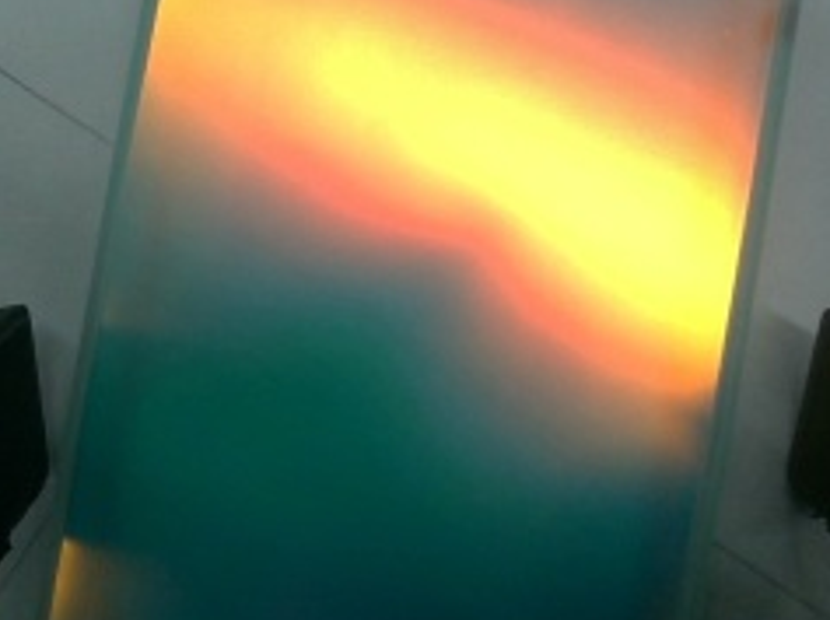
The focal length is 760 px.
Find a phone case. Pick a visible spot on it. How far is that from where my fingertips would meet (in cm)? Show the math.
Where the fingertips would meet: pixel (405, 338), depth ≈ 11.2 cm
Phone case: pixel (429, 310), depth ≈ 9.5 cm
Ahead = object depth - fingertip depth = 9.5 - 11.2 = -1.7 cm
Right of the fingertips ≈ 0.2 cm
Down from the fingertips ≈ -0.4 cm
Distance = √(ahead² + right² + down²) = √((-1.7)² + 0.2² + (-0.4)²) = 1.8 cm
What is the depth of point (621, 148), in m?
0.10
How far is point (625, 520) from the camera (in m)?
0.09
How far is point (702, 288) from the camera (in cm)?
9.4
